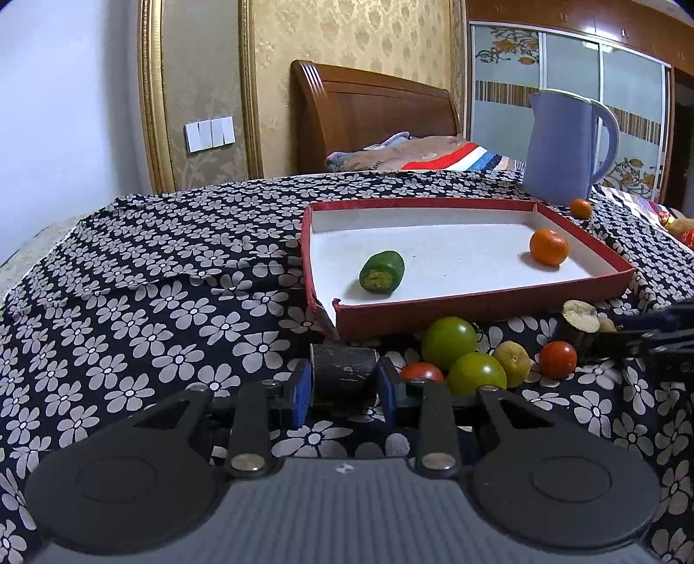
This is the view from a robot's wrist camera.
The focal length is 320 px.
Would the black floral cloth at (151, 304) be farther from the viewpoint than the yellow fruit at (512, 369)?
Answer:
yep
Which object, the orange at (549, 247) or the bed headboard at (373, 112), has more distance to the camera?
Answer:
the bed headboard
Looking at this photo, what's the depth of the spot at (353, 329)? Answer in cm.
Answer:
19.4 centimetres
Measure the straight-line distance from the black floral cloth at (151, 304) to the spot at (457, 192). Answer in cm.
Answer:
49.9 centimetres
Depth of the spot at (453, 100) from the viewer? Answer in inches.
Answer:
91.3 inches
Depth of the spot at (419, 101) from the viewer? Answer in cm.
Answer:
182.5 centimetres
